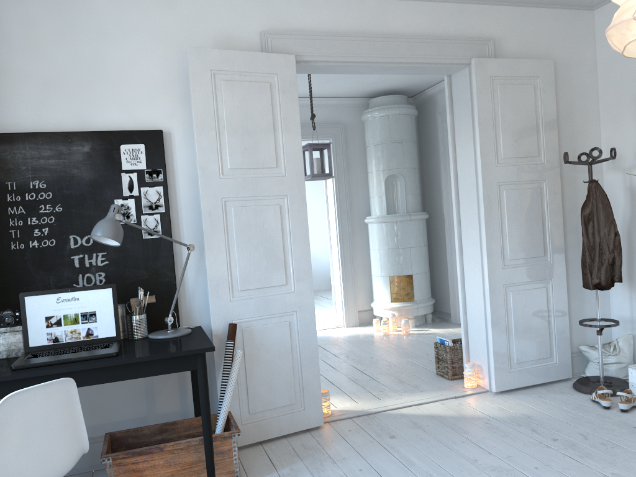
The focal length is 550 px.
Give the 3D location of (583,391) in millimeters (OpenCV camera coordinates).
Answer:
(1817, 979, 3769)

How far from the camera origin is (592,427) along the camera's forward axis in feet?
10.4

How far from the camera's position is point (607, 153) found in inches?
164

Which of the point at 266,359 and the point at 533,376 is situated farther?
the point at 533,376

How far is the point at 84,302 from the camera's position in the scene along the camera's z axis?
277 cm

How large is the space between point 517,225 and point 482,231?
272 millimetres

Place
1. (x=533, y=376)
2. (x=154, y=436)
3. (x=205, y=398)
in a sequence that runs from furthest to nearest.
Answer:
(x=533, y=376) > (x=154, y=436) > (x=205, y=398)

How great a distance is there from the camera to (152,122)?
322 centimetres

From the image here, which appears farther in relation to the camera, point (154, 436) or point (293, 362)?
point (293, 362)

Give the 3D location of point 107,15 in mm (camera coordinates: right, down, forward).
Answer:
(-1198, -1330, 3138)

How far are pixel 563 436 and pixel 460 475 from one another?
2.54ft

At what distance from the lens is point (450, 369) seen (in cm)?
430

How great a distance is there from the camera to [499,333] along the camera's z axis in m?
3.87

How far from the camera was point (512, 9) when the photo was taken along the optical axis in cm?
396

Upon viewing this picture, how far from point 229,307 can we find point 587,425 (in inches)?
86.6

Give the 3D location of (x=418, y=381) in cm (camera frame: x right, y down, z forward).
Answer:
(80, 105, 435)

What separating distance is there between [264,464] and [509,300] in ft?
6.69

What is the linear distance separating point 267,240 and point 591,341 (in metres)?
2.68

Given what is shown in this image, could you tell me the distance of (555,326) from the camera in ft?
13.2

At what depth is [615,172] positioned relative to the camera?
412 cm

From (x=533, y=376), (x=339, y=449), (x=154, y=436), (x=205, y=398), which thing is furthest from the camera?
(x=533, y=376)

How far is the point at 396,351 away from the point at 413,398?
1476 mm

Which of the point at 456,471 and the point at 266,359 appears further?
the point at 266,359
